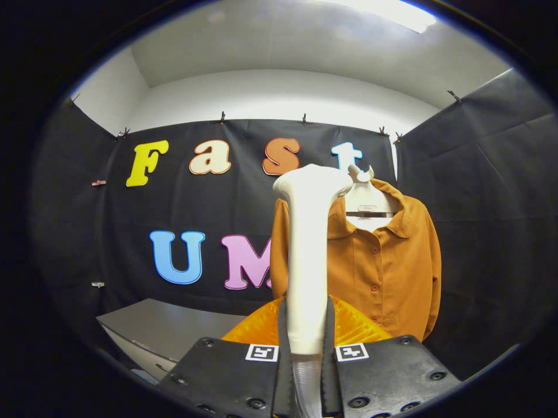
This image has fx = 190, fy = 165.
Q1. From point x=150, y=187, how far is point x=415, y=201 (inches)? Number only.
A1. 47.6

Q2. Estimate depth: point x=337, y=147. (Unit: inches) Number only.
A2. 42.3

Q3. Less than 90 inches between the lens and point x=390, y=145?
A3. Yes

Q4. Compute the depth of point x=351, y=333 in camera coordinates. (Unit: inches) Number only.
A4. 2.9

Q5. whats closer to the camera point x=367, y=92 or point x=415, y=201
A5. point x=415, y=201

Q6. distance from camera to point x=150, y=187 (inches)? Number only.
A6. 35.5

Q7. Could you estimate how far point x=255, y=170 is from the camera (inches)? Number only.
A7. 39.4

